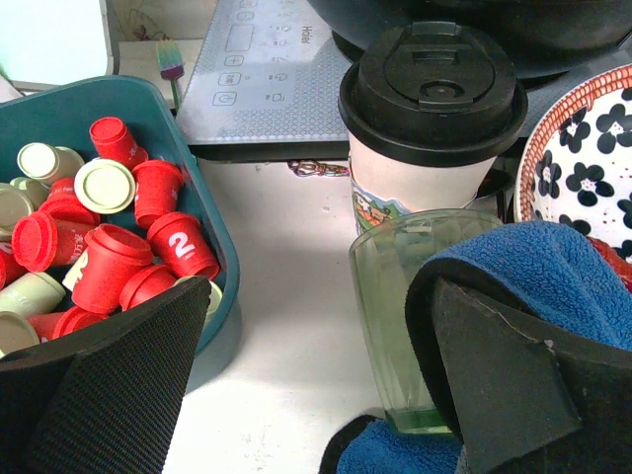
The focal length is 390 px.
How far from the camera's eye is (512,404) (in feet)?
0.28

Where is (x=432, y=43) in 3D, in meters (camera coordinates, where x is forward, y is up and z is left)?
(0.185, 0.094, -0.054)

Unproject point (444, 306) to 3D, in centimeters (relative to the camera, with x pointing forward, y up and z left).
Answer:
(13.2, -2.3, -4.3)

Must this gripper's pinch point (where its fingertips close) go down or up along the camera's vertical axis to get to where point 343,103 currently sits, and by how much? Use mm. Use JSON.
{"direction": "up", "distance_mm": 82}

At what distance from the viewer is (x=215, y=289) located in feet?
0.61

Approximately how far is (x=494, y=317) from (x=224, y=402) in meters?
0.16

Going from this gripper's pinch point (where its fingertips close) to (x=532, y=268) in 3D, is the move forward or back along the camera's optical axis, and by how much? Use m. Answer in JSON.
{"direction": "back", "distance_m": 0.033}

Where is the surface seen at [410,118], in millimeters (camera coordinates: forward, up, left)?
(159, 50, -38)

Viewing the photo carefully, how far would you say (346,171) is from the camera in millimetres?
303

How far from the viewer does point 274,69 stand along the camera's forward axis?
309mm

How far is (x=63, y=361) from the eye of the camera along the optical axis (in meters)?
0.07

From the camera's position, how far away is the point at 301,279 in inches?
9.96

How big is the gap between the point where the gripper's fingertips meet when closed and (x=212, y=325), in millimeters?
50

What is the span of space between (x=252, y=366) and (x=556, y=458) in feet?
0.57

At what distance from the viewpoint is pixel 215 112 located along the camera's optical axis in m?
0.28

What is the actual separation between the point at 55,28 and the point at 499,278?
1.139 feet

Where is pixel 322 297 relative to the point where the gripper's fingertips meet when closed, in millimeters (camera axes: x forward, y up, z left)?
(96, -19, -8)

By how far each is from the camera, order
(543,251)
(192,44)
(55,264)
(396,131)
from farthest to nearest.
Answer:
(192,44) > (55,264) > (396,131) > (543,251)

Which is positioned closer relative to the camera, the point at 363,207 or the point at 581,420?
the point at 581,420

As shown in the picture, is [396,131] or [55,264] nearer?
[396,131]

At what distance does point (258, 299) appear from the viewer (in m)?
0.25

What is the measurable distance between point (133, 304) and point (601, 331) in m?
0.21

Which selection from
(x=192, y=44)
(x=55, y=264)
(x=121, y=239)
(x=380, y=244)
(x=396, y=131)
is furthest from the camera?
(x=192, y=44)

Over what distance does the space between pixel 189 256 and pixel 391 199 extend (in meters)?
0.12

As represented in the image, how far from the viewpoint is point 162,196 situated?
0.871ft

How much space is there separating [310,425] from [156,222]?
15.0 centimetres

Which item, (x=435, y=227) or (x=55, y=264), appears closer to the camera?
(x=435, y=227)
